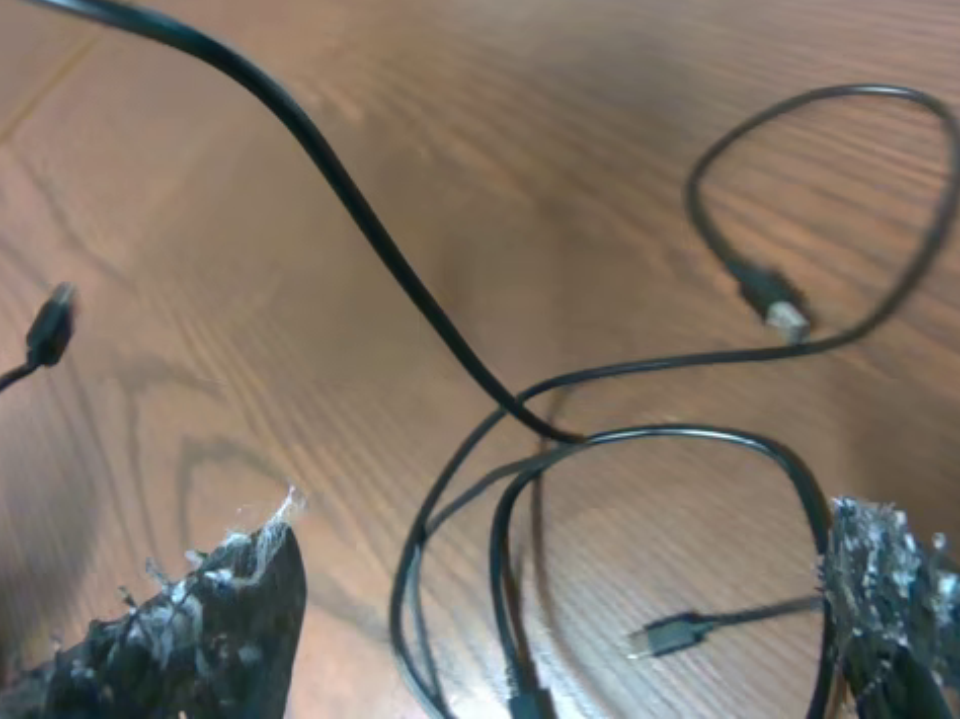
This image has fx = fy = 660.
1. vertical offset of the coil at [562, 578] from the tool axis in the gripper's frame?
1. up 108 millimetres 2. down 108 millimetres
2.
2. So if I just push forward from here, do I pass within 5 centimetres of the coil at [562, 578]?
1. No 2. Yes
1.
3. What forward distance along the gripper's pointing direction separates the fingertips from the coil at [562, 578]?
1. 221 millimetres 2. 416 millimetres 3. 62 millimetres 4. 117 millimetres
4.
